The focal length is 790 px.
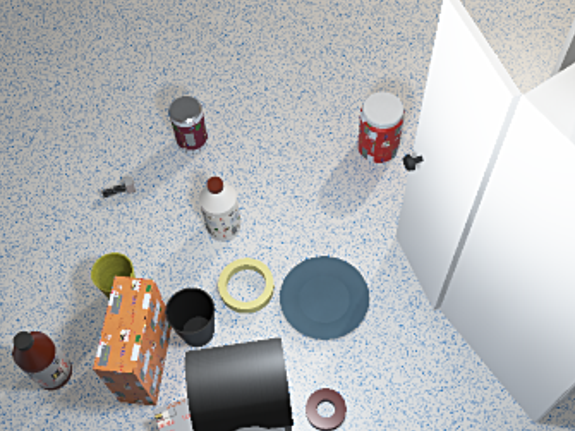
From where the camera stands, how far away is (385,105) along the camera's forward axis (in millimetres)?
1523

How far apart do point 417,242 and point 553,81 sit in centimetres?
55.8

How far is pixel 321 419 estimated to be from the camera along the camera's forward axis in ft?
4.448

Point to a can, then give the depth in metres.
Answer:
(187, 124), 1.545 metres

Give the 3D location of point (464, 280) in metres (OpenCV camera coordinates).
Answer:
(0.292, 0.108, 1.297)

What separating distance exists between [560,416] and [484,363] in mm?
154

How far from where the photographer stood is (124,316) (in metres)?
1.269

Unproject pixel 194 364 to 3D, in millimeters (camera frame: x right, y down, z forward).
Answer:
(-103, 167, 877)

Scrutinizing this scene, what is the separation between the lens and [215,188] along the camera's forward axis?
141.2cm

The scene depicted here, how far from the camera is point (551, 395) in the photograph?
4.068ft

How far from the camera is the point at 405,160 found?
1229 mm

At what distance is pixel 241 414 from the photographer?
0.863 m

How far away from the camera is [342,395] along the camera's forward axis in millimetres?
1394

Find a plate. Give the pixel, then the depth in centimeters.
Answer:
[325, 297], 147.9 centimeters

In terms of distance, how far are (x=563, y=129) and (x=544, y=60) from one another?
94.3cm
